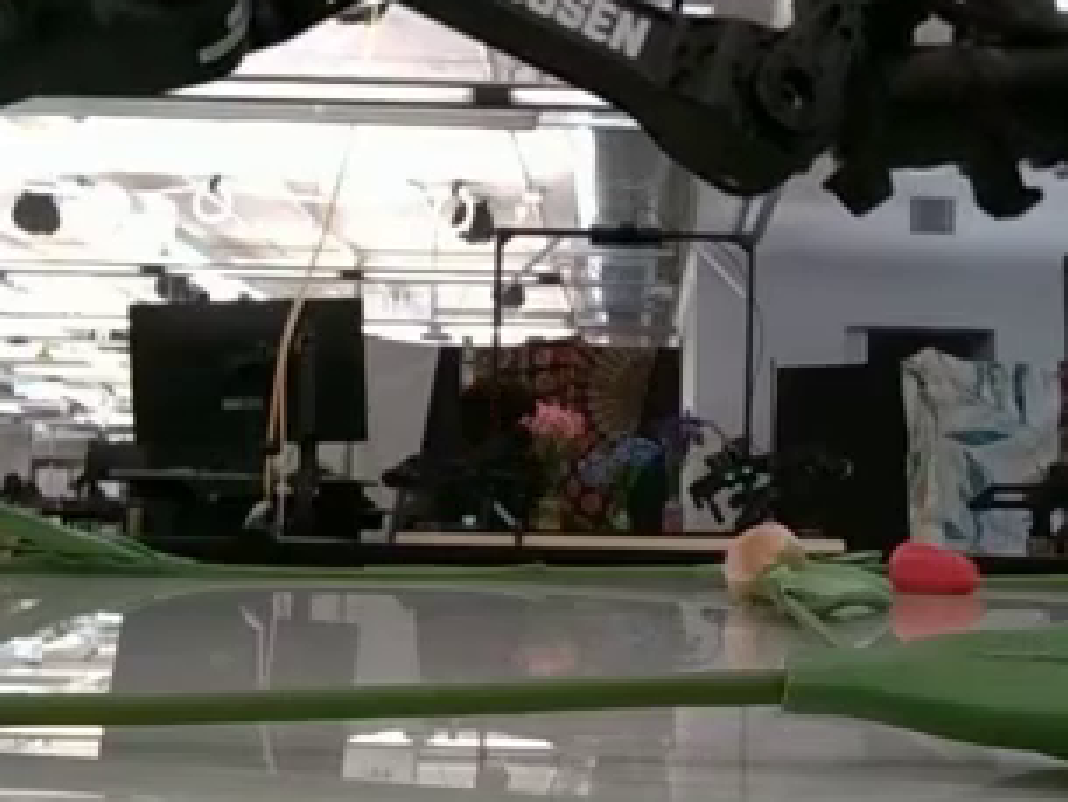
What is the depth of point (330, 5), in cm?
49.4
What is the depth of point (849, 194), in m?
0.53
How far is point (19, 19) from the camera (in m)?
0.42
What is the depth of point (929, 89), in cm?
51.5
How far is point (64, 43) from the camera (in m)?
0.42
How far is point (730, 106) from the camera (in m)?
0.48
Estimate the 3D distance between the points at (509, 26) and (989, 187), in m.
0.28
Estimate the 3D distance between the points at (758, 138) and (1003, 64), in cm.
13.1
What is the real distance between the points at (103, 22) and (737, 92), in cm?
24.5
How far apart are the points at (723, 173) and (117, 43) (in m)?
0.25
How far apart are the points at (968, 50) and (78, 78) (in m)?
0.38
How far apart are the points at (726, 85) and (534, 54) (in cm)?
8.6
